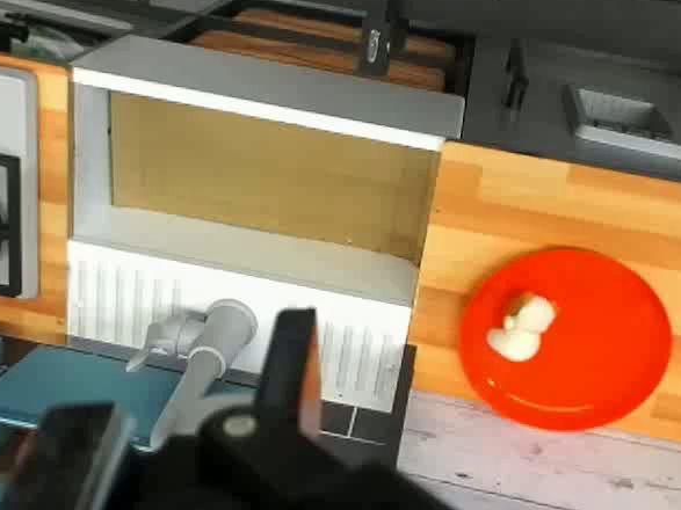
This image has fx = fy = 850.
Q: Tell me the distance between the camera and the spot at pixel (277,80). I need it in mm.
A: roughly 829 millimetres
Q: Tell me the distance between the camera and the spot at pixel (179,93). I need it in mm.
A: roughly 770 millimetres
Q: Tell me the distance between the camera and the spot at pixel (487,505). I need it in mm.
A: roughly 703 millimetres
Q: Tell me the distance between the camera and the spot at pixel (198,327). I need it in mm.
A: roughly 817 millimetres
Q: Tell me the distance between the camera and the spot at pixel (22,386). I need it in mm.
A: roughly 786 millimetres
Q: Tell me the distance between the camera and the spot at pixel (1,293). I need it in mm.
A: roughly 845 millimetres
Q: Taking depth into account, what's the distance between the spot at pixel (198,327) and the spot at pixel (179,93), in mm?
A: roughly 218 millimetres
